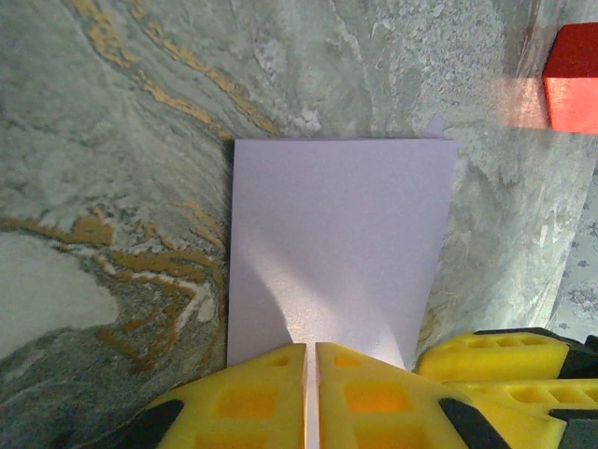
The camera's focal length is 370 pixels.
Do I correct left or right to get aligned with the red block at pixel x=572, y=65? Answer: right
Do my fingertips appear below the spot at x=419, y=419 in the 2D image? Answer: no
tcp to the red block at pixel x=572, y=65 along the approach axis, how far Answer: 13.0 cm
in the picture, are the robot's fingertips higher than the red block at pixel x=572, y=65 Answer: no
